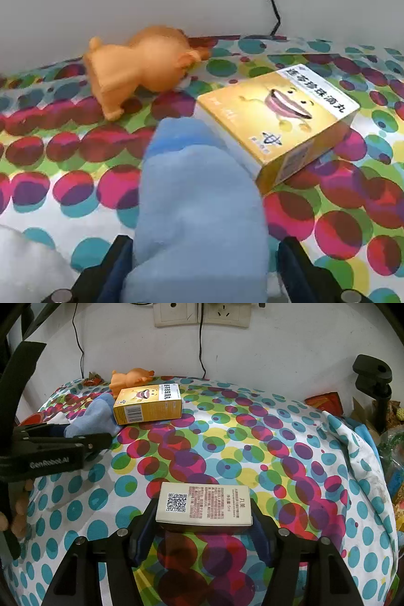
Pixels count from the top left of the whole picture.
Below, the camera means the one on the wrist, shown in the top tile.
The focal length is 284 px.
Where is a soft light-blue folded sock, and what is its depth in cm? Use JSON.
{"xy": [197, 252], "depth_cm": 8.6}
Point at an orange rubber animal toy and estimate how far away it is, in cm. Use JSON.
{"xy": [142, 67], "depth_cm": 16.4}
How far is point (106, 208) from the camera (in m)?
0.141
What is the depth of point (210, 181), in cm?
10.1
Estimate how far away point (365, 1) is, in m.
0.217
